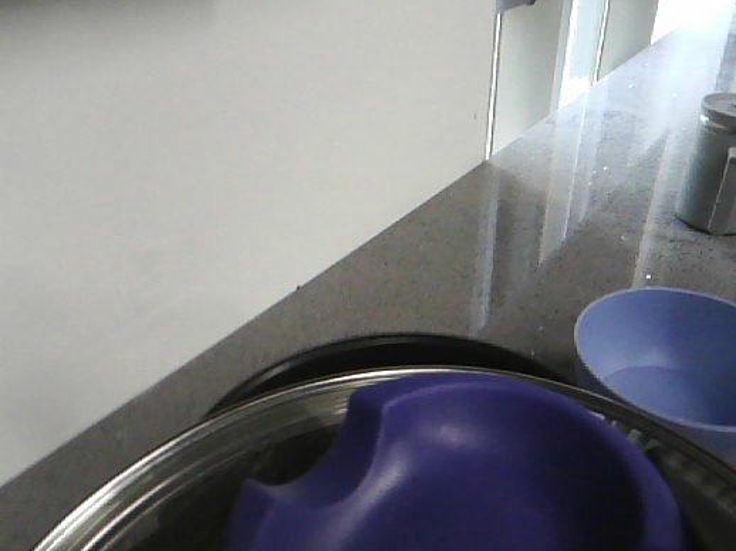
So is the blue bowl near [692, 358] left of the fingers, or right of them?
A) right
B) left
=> A)
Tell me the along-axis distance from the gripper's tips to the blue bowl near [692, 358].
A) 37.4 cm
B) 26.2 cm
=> A)
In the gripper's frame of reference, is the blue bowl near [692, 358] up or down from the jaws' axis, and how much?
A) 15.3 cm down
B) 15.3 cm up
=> A)
